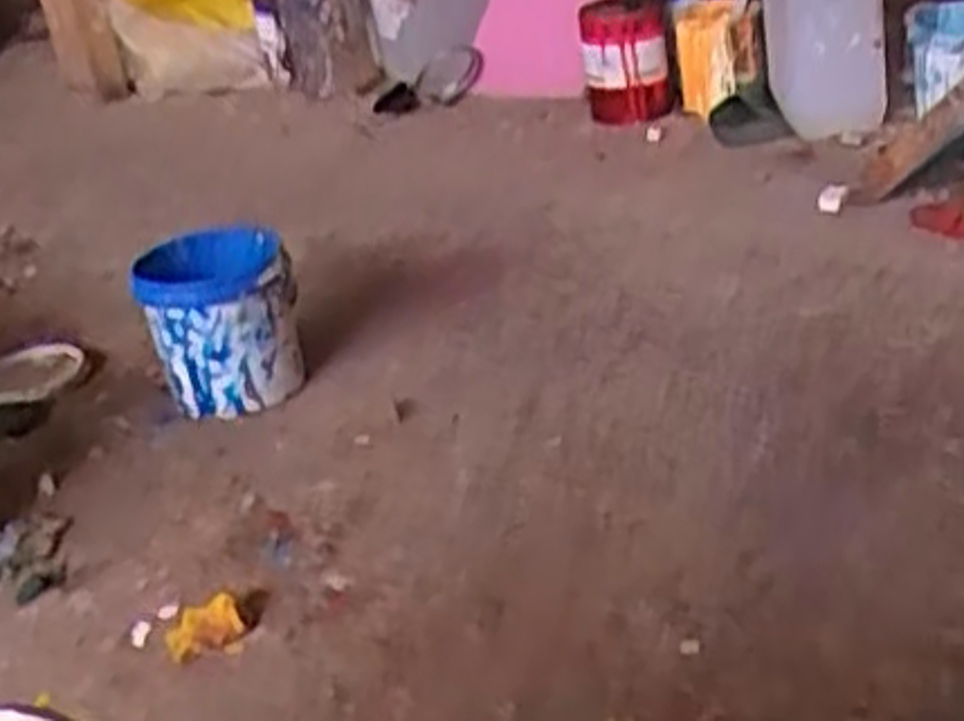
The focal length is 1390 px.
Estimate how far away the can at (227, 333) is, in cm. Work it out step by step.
Opposite edges: (219, 225), (219, 418)
Actual size ≈ 16.4 cm
Apparent size = 418 - 225 = 193 px
Depth = focal length · actual size / apparent size = 1390 · 16.4 / 193 = 118.1 cm
